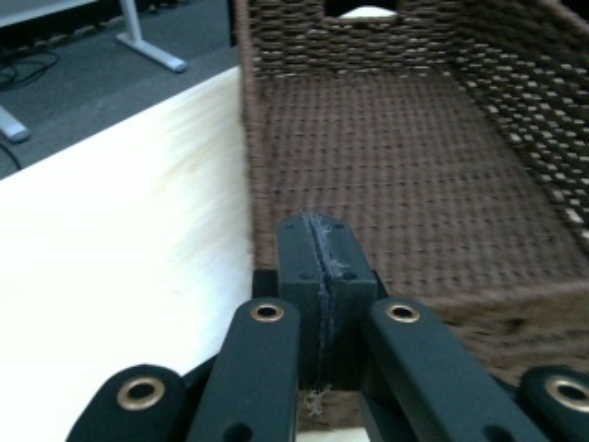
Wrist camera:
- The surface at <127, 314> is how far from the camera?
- ~0.257 m
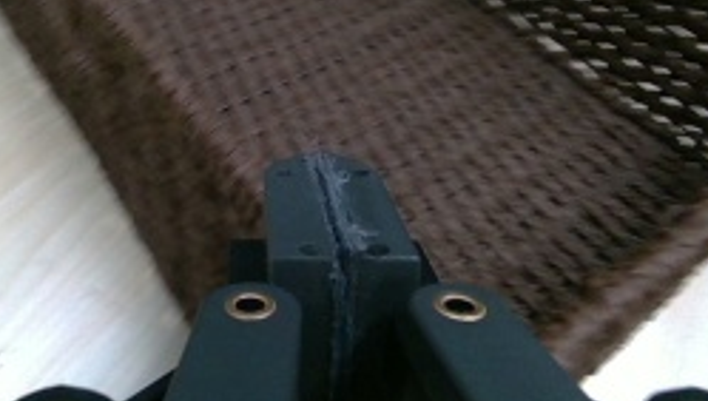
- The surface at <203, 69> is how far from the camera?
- ~0.308 m
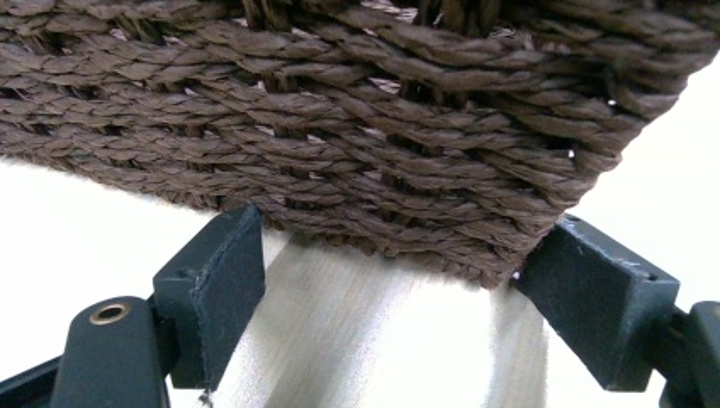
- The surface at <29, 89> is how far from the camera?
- ~0.089 m
